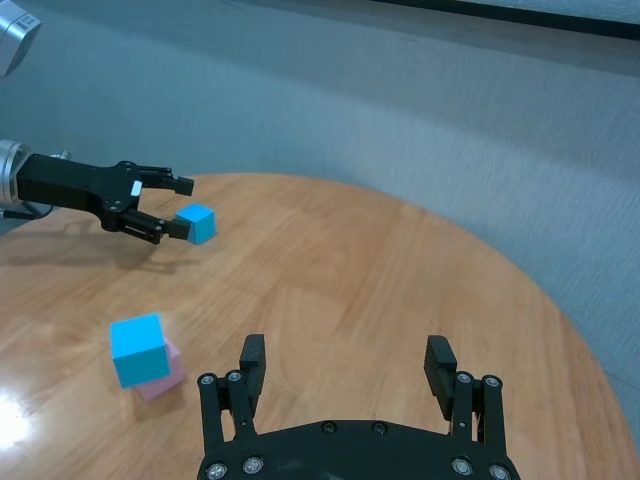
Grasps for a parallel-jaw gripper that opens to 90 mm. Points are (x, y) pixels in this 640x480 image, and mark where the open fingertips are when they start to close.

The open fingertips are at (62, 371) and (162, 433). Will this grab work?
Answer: No

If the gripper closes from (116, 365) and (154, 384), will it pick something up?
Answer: No

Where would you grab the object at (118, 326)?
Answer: [[100, 376], [184, 355]]

